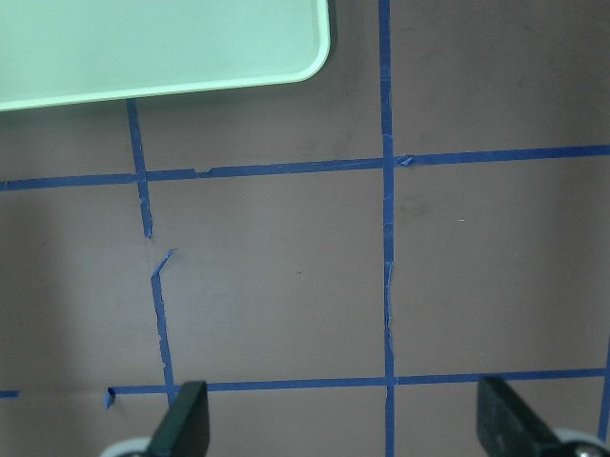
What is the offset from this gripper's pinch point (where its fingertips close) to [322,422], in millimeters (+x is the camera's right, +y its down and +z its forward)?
(6, 159, 337)

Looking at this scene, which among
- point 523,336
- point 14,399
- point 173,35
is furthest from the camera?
point 14,399

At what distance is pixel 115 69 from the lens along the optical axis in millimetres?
411

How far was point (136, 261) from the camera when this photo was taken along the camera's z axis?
459 millimetres

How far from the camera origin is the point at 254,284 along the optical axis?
18.18 inches

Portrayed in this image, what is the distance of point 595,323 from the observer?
1.517 feet

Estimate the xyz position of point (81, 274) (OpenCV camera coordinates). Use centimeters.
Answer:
(-23.6, 4.7, 46.4)

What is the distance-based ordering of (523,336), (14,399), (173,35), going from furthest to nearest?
(14,399), (523,336), (173,35)

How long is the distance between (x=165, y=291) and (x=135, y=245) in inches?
2.26

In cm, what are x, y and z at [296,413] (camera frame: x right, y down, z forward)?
(-1.1, 20.6, 49.6)

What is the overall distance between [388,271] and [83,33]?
36.9 centimetres

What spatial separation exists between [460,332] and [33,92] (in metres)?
0.489

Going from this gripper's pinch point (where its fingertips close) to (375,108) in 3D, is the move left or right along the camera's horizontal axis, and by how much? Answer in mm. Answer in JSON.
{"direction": "right", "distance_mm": 53}

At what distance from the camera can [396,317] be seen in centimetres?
46.6

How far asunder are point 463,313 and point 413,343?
0.201 feet

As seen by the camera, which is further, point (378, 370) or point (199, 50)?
point (378, 370)

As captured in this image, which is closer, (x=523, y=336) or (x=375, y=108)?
(x=375, y=108)

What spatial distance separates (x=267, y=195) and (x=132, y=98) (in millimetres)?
158

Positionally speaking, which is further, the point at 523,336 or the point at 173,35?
the point at 523,336

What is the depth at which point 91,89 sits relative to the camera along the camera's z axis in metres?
0.417

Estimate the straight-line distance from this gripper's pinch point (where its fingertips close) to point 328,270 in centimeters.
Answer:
29.7

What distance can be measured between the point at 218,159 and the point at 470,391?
0.366 metres

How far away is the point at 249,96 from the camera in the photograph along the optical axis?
1.371 ft

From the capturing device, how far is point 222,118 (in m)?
0.423

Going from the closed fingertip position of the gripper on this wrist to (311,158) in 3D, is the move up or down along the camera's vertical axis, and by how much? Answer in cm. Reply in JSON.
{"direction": "up", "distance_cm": 12.7}

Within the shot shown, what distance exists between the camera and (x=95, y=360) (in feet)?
1.599

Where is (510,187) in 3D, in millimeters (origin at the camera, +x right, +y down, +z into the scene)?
(199, -42, 432)
